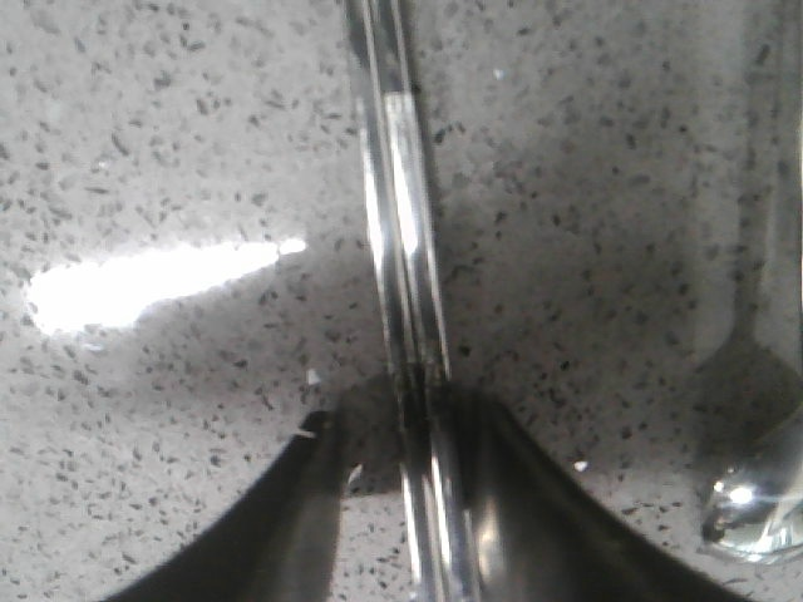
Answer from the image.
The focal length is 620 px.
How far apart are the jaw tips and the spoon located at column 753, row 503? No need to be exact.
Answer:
Around 77 millimetres
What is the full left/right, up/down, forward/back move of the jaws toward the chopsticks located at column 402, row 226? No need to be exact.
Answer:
2 millimetres left / 41 millimetres up / 14 millimetres forward
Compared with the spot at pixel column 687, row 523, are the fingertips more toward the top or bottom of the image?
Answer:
Top
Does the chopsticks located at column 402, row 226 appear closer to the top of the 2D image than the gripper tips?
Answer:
Yes
